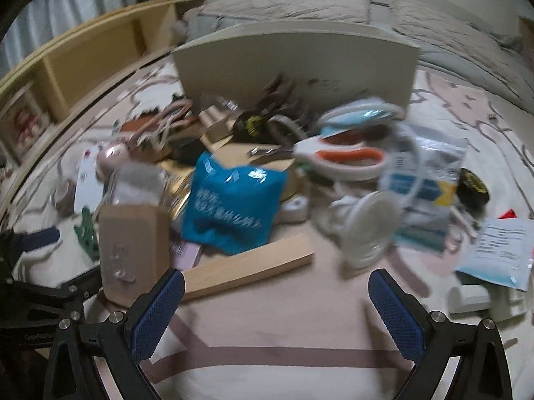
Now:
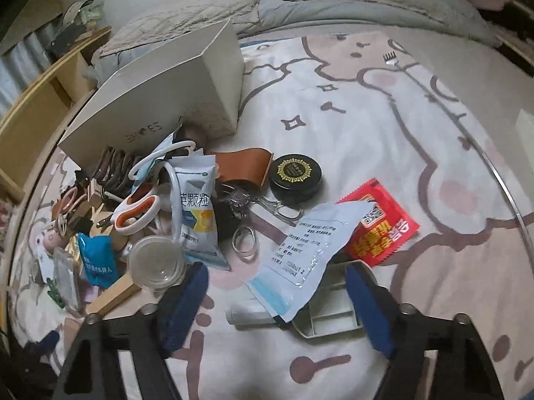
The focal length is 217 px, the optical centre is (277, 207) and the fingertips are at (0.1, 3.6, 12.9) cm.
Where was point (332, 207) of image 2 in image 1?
[501, 219]
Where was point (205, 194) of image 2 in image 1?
[455, 170]
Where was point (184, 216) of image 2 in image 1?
[421, 185]
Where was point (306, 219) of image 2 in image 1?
[489, 224]
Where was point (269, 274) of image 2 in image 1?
[487, 262]
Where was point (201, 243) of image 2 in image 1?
[438, 219]
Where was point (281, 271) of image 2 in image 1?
[500, 258]
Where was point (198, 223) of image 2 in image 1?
[442, 197]
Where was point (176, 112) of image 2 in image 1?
[362, 82]
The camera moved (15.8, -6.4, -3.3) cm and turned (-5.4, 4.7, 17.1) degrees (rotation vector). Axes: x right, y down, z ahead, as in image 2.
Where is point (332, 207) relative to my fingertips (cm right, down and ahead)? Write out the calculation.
In image 1: (501, 219)
Lens distortion: too large to triangulate
Estimated depth: about 16.6 cm
Right of the camera = (x - centre x) * depth / focal length = (332 - 277) * 16.6 / 217 = 4.2 cm
Down from the camera = (y - centre y) * depth / focal length = (207 - 207) * 16.6 / 217 = 0.0 cm
From the fingertips = (right, down, depth) - fingertips = (4.2, 0.0, 16.6) - (0.1, 3.6, 12.9) = (4.1, -3.6, 3.7) cm
Is that point where the fingertips would close? no
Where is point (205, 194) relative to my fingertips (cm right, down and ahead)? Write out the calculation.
In image 1: (455, 170)
Lens distortion: too large to triangulate
Estimated depth: about 15.4 cm
Right of the camera: about -5.3 cm
Down from the camera: about -1.0 cm
From the fingertips = (right, down, depth) - fingertips = (-5.3, -1.0, 15.4) - (0.1, 3.6, 12.9) = (-5.4, -4.6, 2.5) cm
Is that point where the fingertips would close? no
